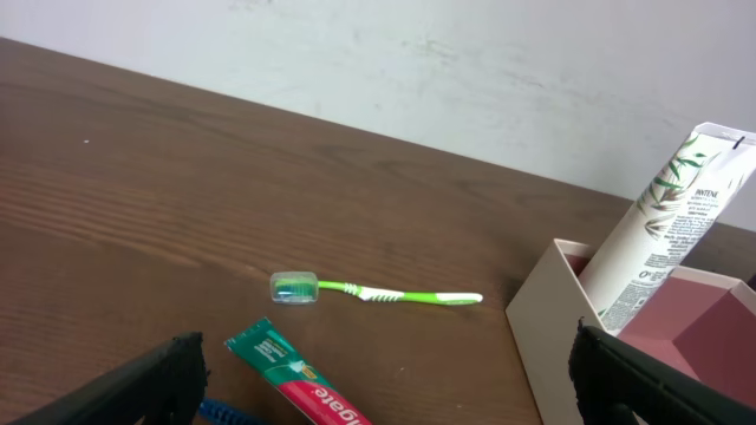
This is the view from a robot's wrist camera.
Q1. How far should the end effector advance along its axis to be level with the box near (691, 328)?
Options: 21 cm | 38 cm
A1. 21 cm

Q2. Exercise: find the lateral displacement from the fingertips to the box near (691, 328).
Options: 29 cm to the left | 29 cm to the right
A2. 29 cm to the right

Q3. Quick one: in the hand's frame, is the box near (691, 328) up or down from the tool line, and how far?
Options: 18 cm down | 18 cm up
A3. 18 cm down

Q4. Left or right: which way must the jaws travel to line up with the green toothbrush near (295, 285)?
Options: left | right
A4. left

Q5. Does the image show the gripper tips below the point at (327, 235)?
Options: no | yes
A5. yes

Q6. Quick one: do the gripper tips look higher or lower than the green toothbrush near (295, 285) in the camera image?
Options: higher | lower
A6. lower

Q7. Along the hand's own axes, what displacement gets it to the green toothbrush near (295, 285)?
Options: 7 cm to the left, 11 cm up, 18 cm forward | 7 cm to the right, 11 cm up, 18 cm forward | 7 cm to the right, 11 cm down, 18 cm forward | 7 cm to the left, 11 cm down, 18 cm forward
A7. 7 cm to the left, 11 cm down, 18 cm forward

